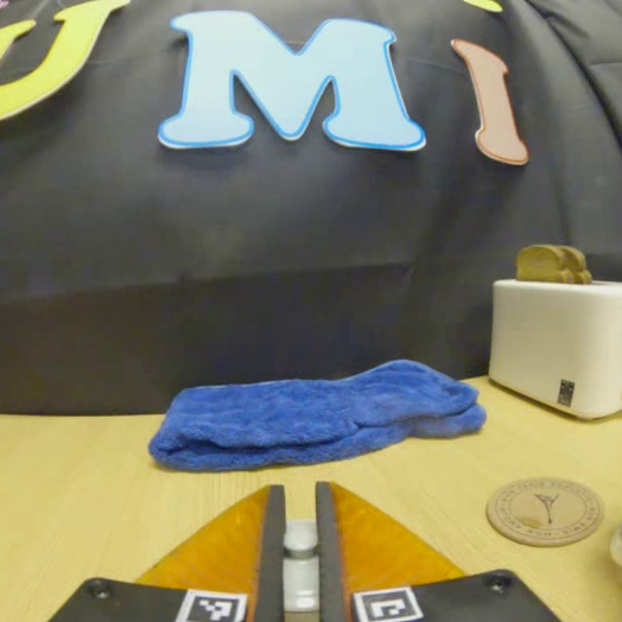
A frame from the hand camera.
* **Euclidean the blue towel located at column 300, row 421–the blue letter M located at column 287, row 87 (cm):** 49.2
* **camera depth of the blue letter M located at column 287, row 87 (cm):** 43.5
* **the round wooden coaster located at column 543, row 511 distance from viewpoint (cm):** 19.2
